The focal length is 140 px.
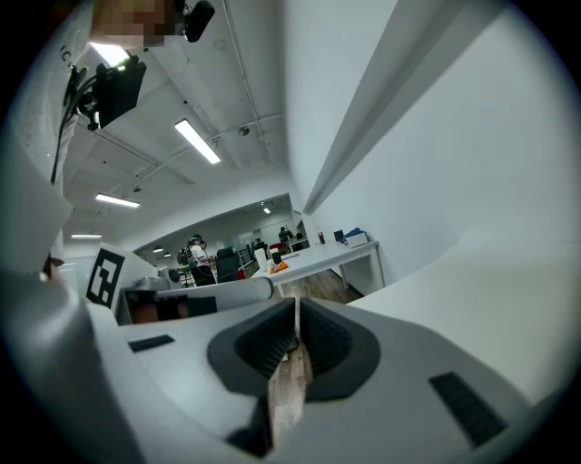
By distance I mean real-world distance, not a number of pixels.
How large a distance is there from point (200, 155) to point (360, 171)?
11.585 ft

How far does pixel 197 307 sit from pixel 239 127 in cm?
286.3

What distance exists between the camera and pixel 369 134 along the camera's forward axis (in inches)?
25.40

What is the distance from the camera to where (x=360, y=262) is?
1.288 metres

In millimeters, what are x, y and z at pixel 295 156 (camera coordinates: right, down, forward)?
(43, -1247, 2136)

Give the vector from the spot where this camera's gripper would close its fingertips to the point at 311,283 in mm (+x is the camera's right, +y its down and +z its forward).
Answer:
(365, 955, 2375)

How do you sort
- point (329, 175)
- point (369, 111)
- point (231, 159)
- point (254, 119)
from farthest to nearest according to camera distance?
point (231, 159) > point (254, 119) > point (329, 175) > point (369, 111)

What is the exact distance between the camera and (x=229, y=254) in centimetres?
216.1

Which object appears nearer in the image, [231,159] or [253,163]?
[231,159]

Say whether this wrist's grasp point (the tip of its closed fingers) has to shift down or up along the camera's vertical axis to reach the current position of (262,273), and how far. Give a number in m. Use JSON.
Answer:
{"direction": "down", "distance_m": 0.301}

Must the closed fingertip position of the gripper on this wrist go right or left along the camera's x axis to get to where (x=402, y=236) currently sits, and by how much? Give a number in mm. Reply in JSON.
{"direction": "right", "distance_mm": 621}

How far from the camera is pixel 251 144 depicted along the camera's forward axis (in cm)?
275.0

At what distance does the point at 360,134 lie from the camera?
71.6 cm

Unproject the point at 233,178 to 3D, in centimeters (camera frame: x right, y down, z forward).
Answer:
(-165.3, -146.1, 351.3)

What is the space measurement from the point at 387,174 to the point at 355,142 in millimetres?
351

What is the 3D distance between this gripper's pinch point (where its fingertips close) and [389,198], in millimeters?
833

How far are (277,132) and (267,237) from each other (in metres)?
3.353

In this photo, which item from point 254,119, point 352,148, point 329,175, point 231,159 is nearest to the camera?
point 352,148

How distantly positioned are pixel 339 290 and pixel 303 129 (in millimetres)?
2131

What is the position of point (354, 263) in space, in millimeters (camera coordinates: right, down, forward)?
(703, 379, 1461)

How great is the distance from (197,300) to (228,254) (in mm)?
2330

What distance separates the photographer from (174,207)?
11.503 feet

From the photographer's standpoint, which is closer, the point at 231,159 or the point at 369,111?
the point at 369,111

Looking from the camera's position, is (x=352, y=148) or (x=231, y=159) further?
(x=231, y=159)

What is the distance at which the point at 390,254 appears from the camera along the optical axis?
0.783m

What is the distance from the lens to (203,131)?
6.435 feet

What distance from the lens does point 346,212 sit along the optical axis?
4.330ft
